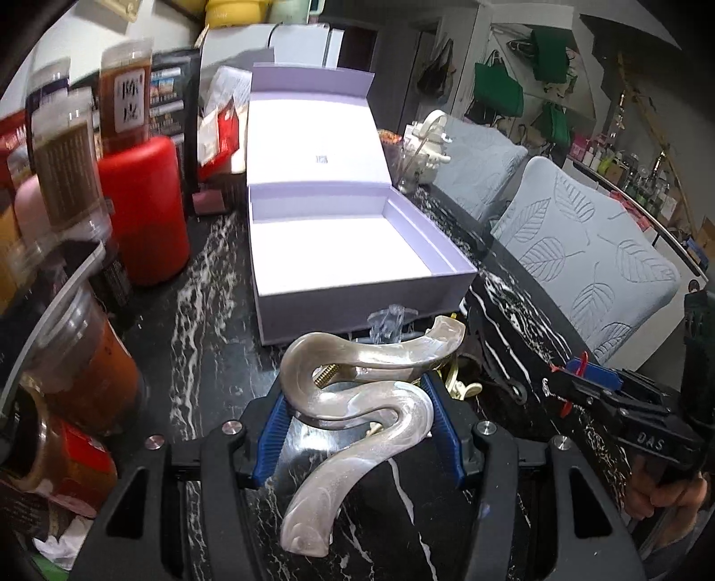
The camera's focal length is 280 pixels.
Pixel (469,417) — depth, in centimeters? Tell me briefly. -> Relative to the camera, pixel (469,417) sits at a depth of 8.2 centimeters.
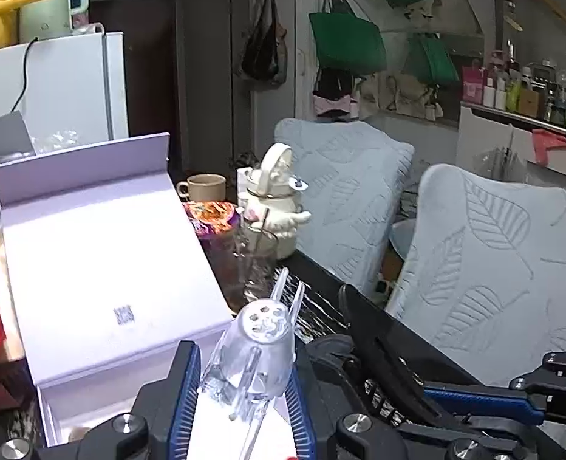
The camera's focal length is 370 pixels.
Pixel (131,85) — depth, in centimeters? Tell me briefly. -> Relative to the camera, pixel (131,85) sits at a depth of 334.9 centimeters.
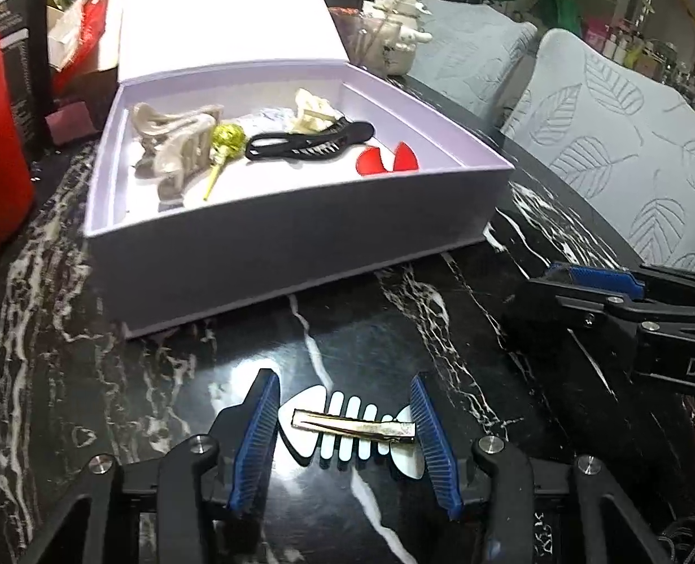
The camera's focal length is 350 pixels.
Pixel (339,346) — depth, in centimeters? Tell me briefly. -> Relative to the camera, pixel (339,346) sits at a depth of 15.1 centimeters.
